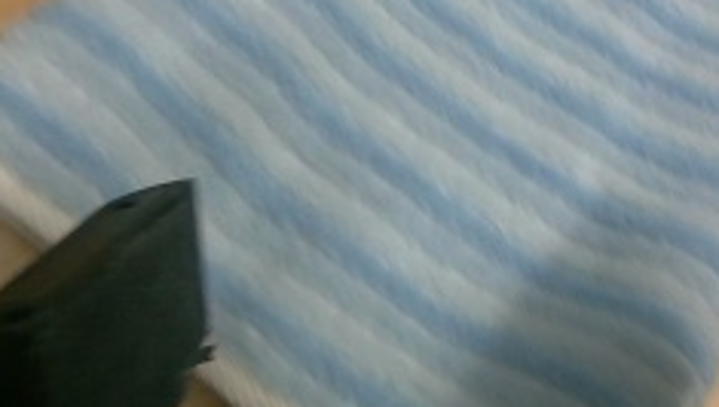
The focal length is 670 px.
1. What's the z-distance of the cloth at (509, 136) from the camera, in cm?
14.6
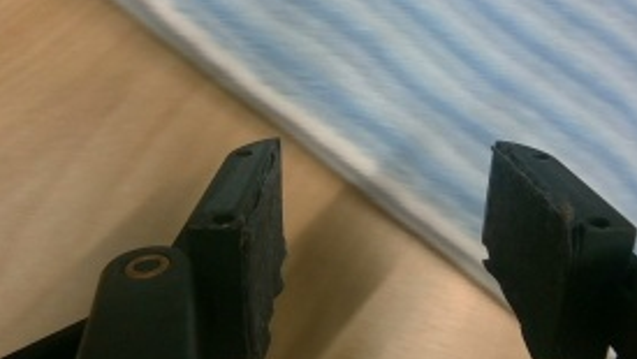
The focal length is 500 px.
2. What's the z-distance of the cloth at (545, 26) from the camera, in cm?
17.1
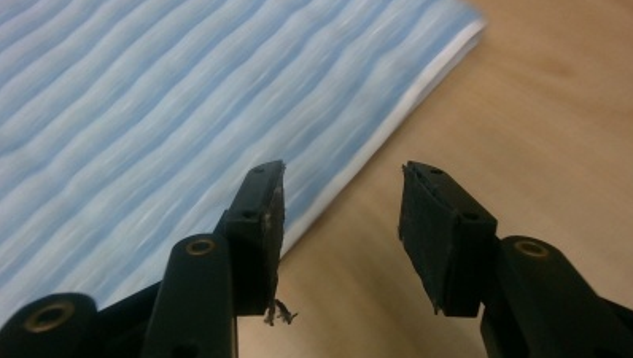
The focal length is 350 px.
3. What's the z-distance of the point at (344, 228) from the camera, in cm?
15.3
